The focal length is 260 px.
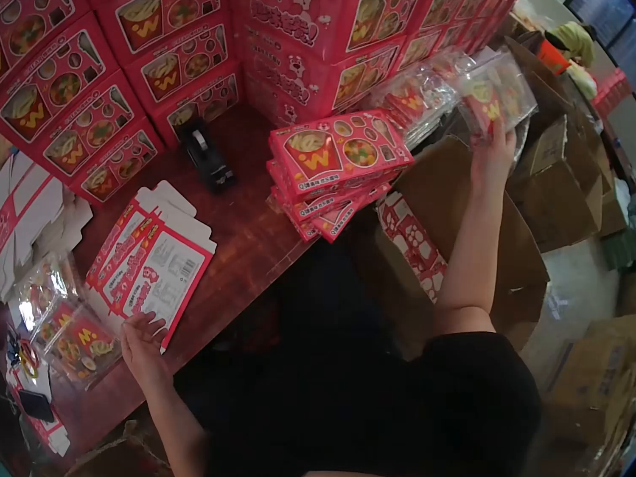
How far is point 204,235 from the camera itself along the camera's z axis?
451 mm

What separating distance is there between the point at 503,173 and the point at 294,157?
32.4 centimetres

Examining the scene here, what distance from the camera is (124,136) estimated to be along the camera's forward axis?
14.10 inches

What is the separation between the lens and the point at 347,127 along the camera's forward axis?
41.1 cm

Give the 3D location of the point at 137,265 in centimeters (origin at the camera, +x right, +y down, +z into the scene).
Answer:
(-34.1, 5.4, 40.9)

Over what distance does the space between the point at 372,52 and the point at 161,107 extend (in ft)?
1.256

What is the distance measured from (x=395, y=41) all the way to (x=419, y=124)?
17.2 centimetres

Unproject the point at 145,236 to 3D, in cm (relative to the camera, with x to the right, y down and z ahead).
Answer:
(-33.0, -0.3, 42.3)

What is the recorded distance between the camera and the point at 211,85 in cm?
42.1

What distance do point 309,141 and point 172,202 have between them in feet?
0.967

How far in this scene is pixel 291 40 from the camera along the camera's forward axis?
293 millimetres

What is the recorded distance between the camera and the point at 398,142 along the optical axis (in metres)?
0.401

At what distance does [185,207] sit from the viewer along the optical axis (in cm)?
45.9

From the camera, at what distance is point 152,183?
47.1cm

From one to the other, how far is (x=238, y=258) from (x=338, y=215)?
0.194 m

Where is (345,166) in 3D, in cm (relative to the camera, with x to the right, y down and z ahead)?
(4.1, -10.6, 37.5)

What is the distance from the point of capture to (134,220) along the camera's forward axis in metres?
0.427

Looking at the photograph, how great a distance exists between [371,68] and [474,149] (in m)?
0.220
